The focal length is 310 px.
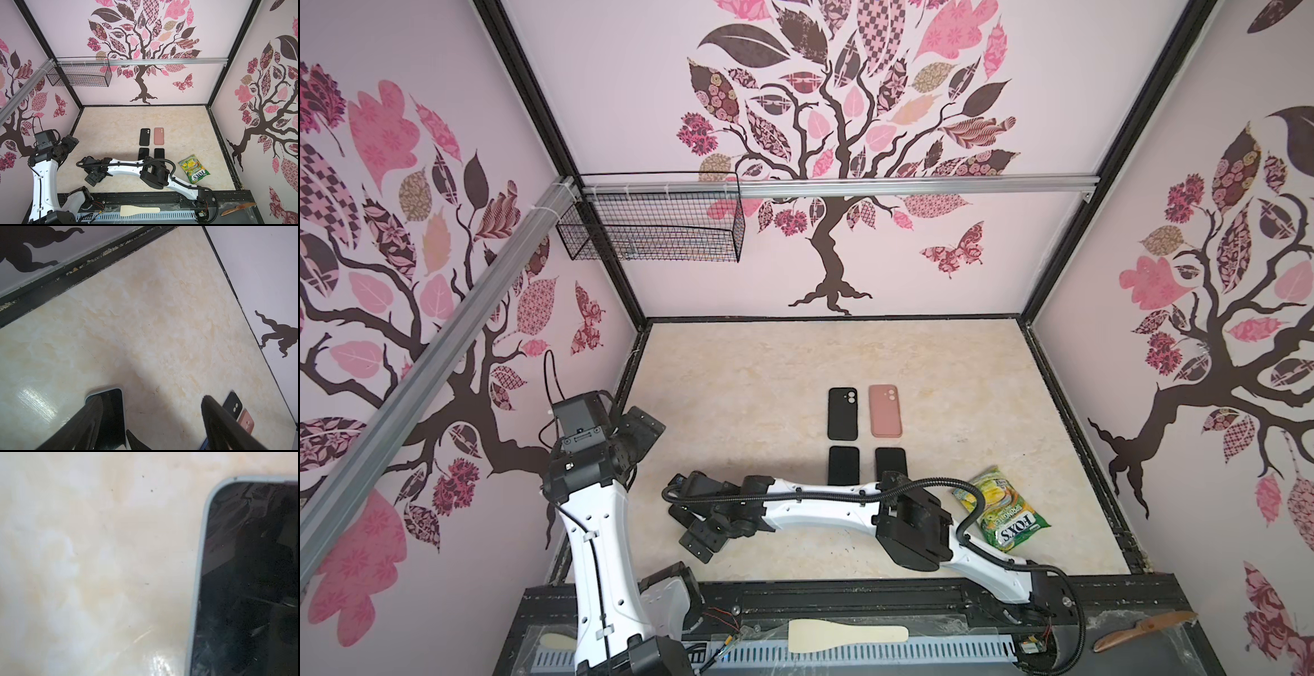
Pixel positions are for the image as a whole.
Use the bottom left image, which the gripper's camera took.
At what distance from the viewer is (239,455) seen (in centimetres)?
12.7

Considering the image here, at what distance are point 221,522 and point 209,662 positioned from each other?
49mm

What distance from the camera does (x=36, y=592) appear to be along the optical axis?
15.5 cm

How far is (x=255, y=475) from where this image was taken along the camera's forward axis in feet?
0.402

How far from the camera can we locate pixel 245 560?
0.358 ft

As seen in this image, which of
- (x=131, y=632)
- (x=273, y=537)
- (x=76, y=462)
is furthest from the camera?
(x=76, y=462)

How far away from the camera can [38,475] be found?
0.166 meters

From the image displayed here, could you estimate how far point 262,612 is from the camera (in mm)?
104

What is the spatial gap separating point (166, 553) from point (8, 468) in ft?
0.282

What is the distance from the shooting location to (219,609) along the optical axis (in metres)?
0.111

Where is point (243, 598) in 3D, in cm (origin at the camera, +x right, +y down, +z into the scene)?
(3.4, 1.1, 10.8)

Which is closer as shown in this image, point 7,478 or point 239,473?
point 239,473

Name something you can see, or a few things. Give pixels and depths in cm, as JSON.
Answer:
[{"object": "phone", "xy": [292, 649], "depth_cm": 9.7}]

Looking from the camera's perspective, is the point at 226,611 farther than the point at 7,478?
No

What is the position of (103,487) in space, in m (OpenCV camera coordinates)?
(-0.017, -0.030, 0.151)

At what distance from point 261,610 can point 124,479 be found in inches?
3.17

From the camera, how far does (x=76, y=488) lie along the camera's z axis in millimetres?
157

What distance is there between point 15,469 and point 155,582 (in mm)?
85
